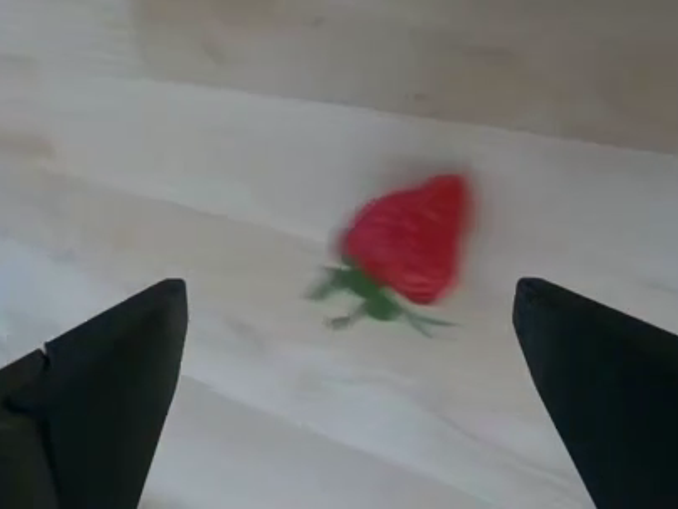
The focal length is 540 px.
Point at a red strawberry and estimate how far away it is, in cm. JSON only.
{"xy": [404, 238], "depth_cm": 13.6}
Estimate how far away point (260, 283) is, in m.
0.195
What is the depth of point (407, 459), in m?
0.203
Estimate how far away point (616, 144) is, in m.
0.121
